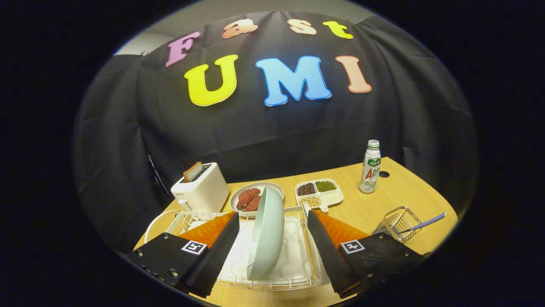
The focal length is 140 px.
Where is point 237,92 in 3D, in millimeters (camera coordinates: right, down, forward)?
(-190, -369, 588)

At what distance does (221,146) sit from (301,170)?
44.9 centimetres

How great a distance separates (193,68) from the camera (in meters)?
0.506

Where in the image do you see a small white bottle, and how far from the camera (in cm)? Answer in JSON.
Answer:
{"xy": [369, 167], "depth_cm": 36.9}

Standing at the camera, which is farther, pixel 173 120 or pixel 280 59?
pixel 173 120

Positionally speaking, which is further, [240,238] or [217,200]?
[217,200]

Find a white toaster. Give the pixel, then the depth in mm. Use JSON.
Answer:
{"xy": [201, 189], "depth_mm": 363}

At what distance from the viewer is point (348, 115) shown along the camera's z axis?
655mm

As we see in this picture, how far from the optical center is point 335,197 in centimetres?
42.3

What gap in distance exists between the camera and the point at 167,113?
0.576 metres

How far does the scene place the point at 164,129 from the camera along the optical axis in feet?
1.984

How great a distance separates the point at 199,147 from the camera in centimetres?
66.0

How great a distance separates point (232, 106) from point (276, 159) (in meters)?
0.383

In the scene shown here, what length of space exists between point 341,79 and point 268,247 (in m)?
0.840

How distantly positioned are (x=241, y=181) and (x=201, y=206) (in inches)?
15.26

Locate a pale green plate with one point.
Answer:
(267,232)

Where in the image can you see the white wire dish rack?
(187, 218)

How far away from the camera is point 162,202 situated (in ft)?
2.278

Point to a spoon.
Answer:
(428, 222)

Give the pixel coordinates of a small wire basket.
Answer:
(394, 221)

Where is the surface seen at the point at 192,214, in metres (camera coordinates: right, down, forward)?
(-0.267, 0.200, 0.351)

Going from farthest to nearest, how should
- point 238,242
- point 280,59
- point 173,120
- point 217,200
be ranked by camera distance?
1. point 173,120
2. point 280,59
3. point 217,200
4. point 238,242

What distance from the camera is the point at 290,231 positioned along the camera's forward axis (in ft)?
1.036
